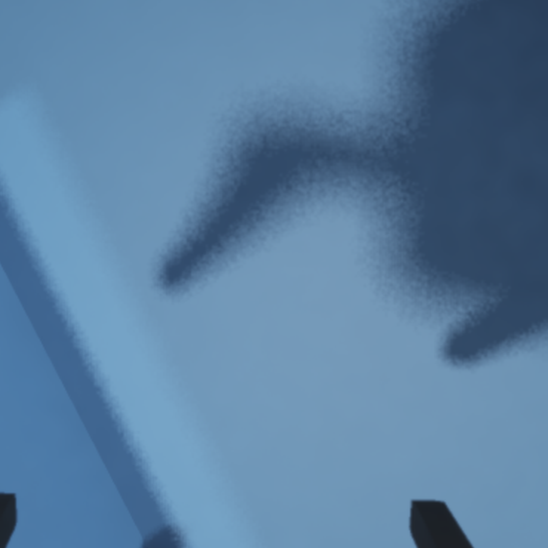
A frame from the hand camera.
Is the surface at (x=308, y=298) on the gripper's line, within 2 cm? (yes/no)
no
In the image from the wrist camera, what shift lines the gripper up on the bin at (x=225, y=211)? Reply in plain English.
Needs 0.3 cm to the right and 4.2 cm up to point at the bin.
Robot, how far forward along the approach axis is the bin from your fingertips? Tell me briefly.
Still 5.1 cm.
